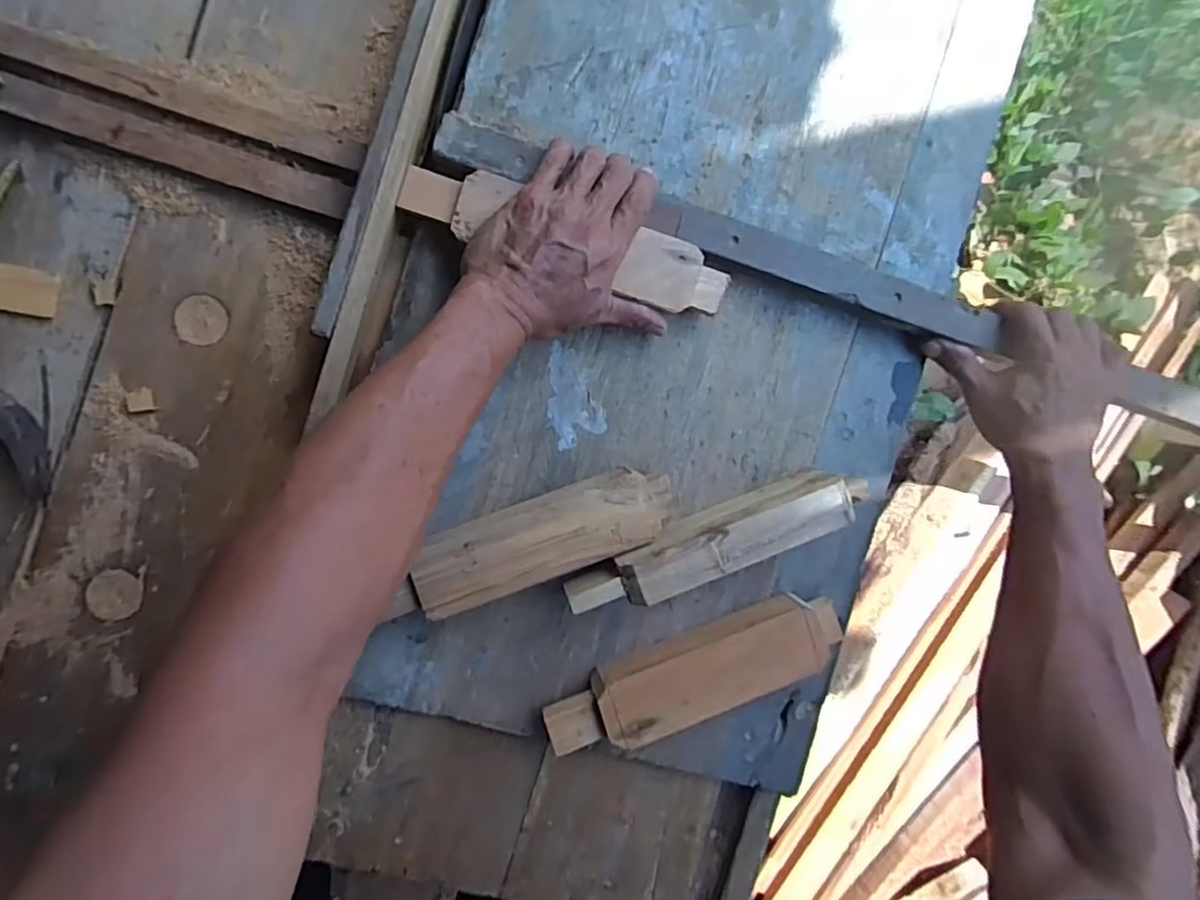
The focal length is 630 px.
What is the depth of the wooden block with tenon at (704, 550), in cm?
44.7
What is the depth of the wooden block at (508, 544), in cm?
43.9
